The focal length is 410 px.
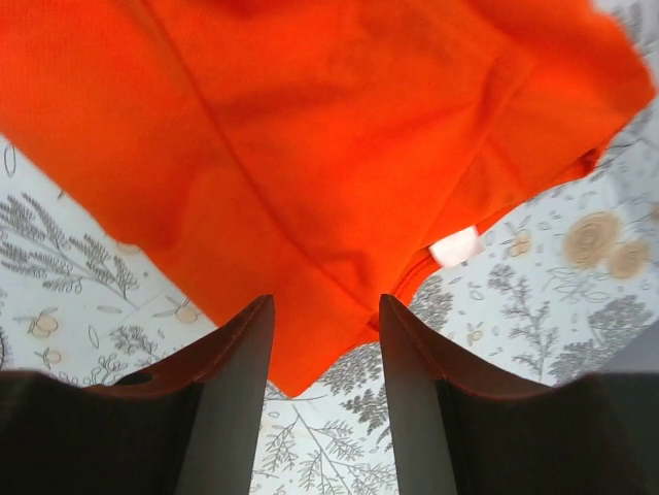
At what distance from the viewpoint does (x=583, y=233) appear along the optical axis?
251mm

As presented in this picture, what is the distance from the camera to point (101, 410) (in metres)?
0.045

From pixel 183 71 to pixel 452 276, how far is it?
178 mm

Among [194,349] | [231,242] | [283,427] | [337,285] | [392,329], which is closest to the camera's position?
[194,349]

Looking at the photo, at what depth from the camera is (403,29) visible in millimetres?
163

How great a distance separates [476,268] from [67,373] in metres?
0.235

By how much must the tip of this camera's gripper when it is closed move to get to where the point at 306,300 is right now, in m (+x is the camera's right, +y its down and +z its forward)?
(-0.011, 0.006, 0.061)

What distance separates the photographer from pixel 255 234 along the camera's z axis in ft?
0.632

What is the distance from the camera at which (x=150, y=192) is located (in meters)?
0.173

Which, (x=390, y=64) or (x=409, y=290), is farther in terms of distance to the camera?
(x=409, y=290)

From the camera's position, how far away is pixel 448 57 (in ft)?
0.577

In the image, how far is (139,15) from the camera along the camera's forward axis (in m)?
0.142

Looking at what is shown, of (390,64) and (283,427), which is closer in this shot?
(390,64)

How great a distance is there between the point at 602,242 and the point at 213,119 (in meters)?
0.247

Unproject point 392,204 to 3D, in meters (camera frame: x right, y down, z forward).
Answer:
(0.032, -0.024, 0.205)

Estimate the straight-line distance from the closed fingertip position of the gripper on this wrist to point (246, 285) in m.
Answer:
0.067

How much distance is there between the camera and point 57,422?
3.8 cm

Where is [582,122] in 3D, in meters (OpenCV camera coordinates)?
(0.127, -0.065, 0.201)

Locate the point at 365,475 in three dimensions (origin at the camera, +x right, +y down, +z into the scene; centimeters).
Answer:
(2.7, 16.9, 30.3)

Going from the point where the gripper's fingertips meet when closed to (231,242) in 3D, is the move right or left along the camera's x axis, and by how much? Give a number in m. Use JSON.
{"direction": "left", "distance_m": 0.045}

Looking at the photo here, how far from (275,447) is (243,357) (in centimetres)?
20.0

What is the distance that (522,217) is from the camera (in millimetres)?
235

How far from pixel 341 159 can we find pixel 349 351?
11.8 cm

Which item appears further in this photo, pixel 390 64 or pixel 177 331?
pixel 177 331

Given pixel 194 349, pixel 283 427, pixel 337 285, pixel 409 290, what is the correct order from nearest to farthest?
pixel 194 349, pixel 337 285, pixel 409 290, pixel 283 427

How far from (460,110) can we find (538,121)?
4.2 cm

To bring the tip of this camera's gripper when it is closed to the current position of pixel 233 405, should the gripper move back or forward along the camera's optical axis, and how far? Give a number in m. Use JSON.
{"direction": "back", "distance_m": 0.060}
